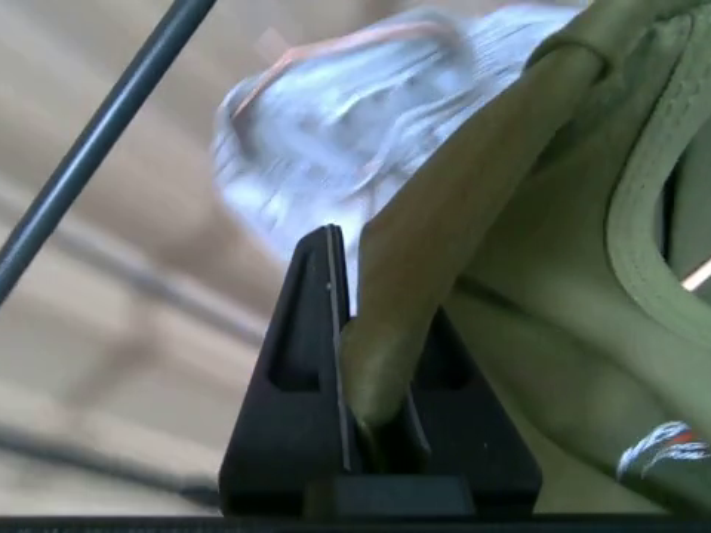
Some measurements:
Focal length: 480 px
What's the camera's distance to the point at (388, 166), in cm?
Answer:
42.1cm.
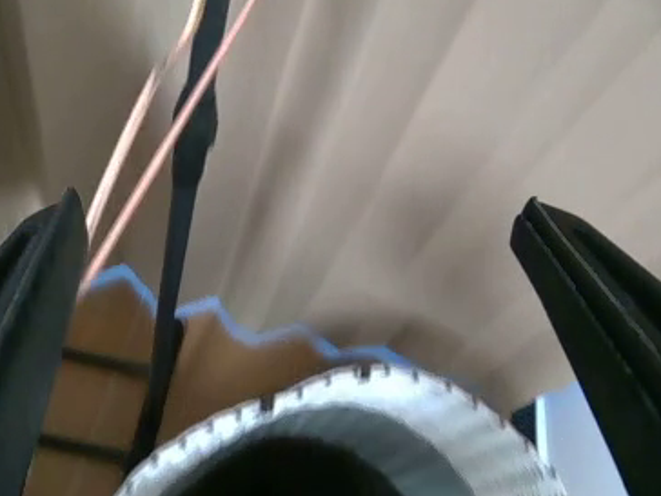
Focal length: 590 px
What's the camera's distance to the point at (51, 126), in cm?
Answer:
76.9cm.
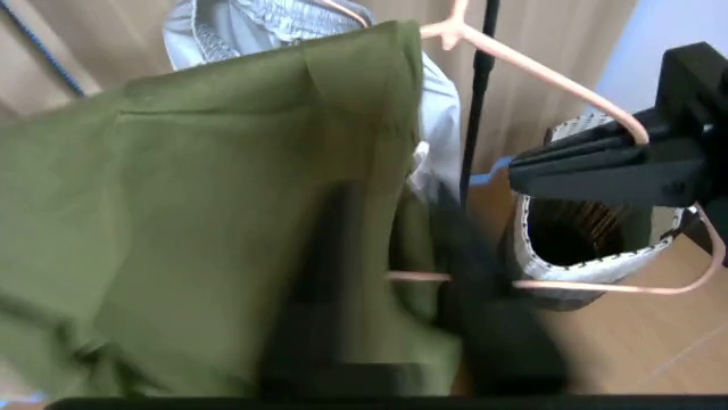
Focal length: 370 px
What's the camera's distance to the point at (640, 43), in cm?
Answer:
109.7cm.
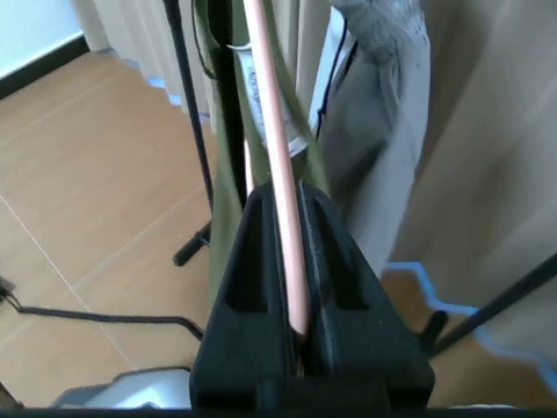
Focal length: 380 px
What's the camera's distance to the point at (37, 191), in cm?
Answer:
137.3cm.
